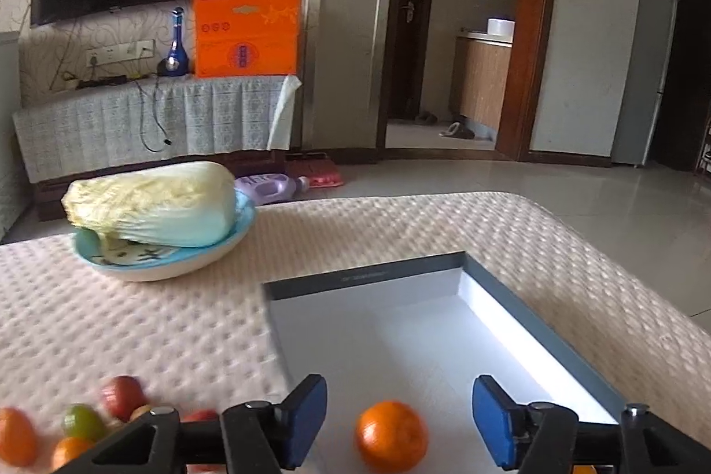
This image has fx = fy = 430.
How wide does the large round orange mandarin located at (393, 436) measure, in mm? around 36 mm
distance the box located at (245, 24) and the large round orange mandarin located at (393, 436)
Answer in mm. around 1613 mm
